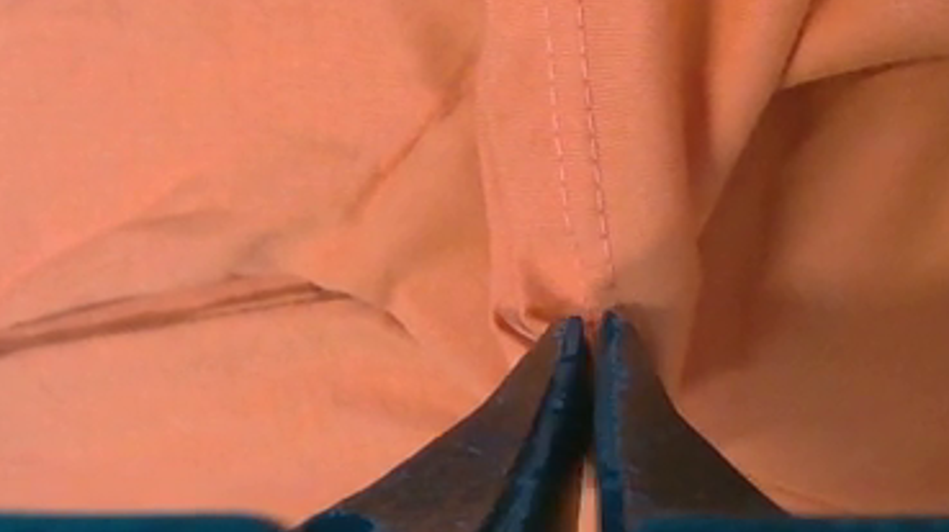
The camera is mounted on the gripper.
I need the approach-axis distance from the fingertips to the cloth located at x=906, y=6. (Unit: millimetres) 29 millimeters.
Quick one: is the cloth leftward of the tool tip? No.
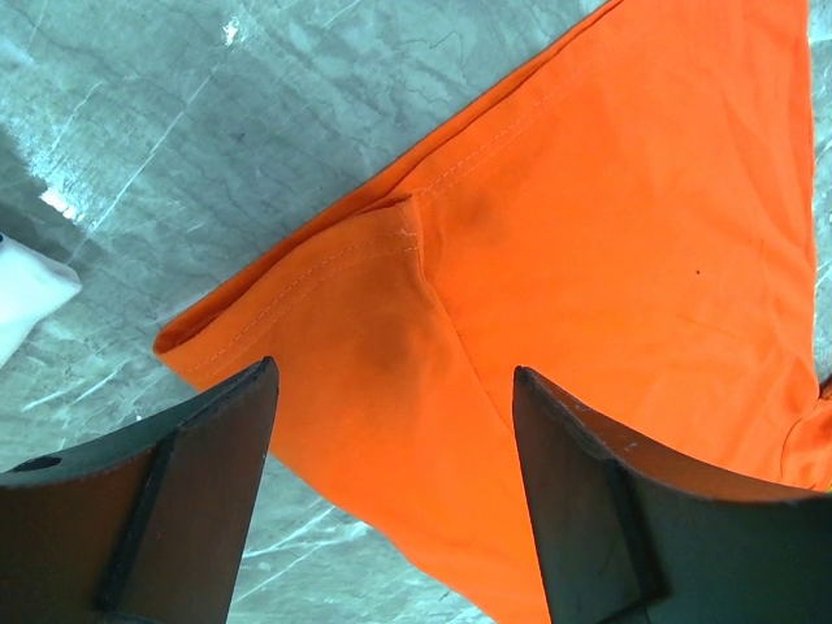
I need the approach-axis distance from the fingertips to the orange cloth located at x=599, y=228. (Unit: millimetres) 117 millimeters.
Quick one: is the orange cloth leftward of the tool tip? No.
